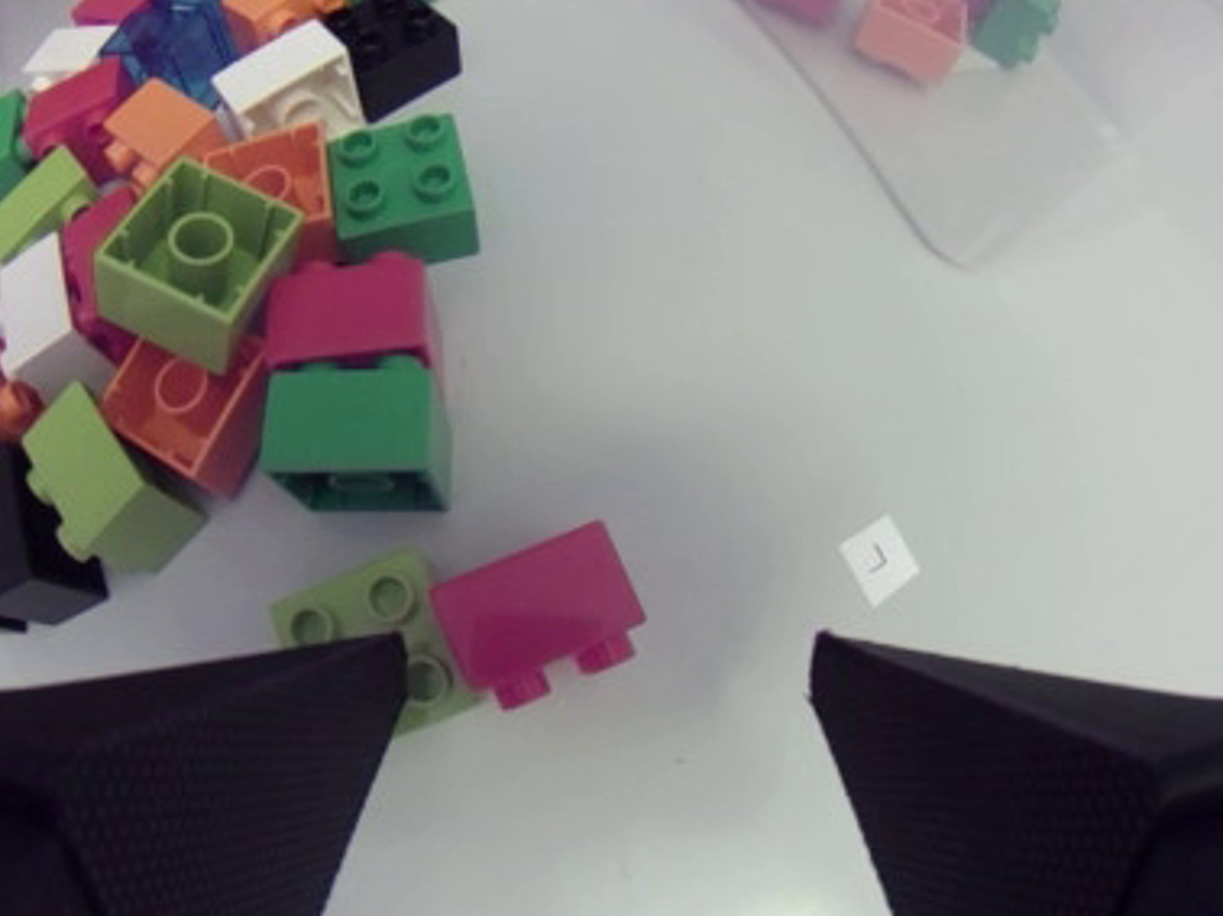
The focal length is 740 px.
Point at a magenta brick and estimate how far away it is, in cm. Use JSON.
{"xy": [535, 610], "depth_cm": 12.4}
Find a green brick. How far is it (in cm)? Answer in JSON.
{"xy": [198, 250], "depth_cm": 12.5}
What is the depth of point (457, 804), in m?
0.14
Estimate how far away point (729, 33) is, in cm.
20.6
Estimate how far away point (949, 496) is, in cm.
16.6
